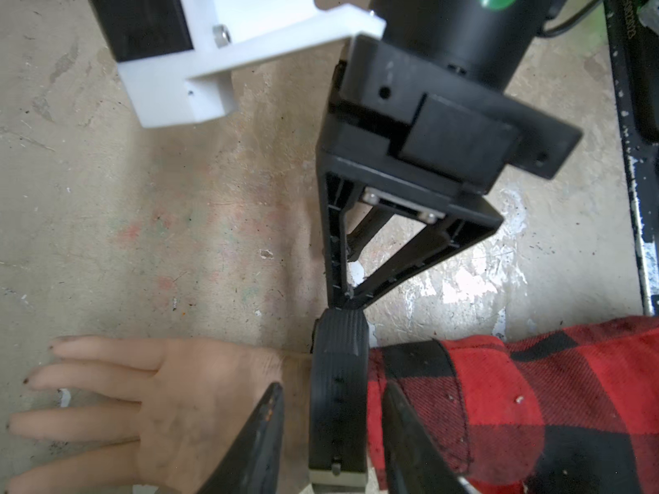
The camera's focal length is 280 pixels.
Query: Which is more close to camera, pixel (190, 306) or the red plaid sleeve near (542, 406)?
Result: the red plaid sleeve near (542, 406)
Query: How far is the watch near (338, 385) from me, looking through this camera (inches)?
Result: 4.2 inches
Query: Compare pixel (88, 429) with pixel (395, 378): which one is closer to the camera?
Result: pixel (395, 378)
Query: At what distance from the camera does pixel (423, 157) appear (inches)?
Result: 3.0 inches
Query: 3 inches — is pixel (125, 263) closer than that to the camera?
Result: nope
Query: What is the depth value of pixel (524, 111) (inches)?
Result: 2.7 inches
